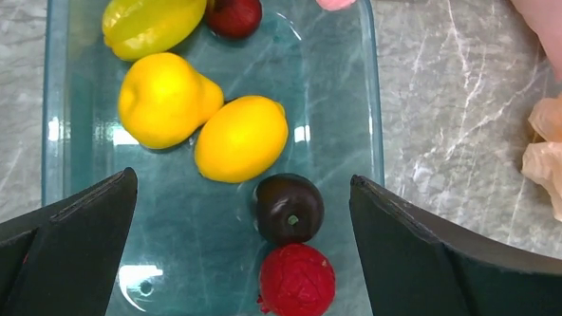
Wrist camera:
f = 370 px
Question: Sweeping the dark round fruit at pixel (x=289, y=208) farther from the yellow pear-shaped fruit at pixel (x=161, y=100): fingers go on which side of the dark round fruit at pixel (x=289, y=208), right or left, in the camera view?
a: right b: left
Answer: b

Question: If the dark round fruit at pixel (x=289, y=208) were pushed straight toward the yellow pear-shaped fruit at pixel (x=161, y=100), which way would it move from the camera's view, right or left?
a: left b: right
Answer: a

